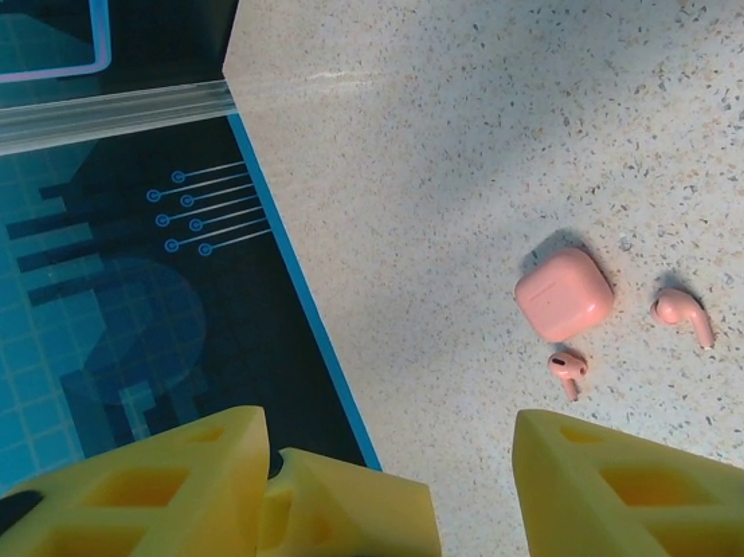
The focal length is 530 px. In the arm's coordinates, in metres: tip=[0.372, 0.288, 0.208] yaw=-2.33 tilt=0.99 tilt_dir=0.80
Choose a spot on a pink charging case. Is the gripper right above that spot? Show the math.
Pink charging case: at (563, 298)
Spot straight below the gripper: right of the image
Offset right in the image ≈ -0.098 m
Offset up in the image ≈ -0.086 m
Image right, in the arm's axes = (cos(yaw), sin(yaw)) = (cos(-2.33), sin(-2.33)) = (-0.688, -0.725)
Image up, in the arm's axes = (-sin(yaw), cos(yaw)) = (0.725, -0.688)
Move = offset right × image right + offset up × image up = -0.098 × (-0.688, -0.725) + (-0.086) × (0.725, -0.688) = (0.005, 0.130) m
New position = tip + move = (0.372, 0.288) + (0.005, 0.130) = (0.377, 0.418) m
Distance to move = √(0.005² + 0.130²) = 0.130 m
Lined up (within 0.02 m)? 0.130 ≥ 0.02, so no
